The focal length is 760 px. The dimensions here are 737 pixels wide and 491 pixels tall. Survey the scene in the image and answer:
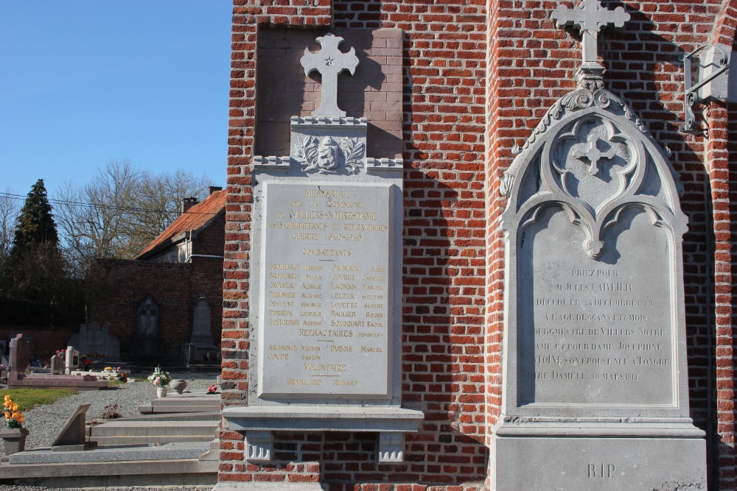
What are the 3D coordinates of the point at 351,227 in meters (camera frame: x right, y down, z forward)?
(-0.14, -0.15, 6.21)

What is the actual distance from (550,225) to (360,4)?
8.52ft

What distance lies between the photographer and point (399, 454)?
6.02 metres

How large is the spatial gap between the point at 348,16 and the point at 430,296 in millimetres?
2576

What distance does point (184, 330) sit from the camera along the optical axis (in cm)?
3444

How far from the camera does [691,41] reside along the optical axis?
6.51 m

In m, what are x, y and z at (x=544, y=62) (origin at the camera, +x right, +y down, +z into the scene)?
(1.47, -1.53, 6.30)

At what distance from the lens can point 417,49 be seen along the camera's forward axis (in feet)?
21.8

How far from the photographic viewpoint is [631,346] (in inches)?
229

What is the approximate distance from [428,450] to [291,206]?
2309mm

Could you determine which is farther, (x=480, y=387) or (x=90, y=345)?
(x=90, y=345)

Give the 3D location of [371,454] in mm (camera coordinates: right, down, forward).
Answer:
(21, 1711, 6176)

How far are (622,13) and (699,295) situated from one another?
2433 mm

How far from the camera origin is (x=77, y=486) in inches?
333

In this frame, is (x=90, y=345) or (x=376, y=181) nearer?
(x=376, y=181)

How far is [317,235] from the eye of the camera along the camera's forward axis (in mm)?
6184

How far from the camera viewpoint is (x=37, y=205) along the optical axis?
38.9 m

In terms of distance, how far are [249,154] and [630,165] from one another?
10.3ft

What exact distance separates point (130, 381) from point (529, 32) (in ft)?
69.0

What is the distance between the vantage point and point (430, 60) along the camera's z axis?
21.7ft
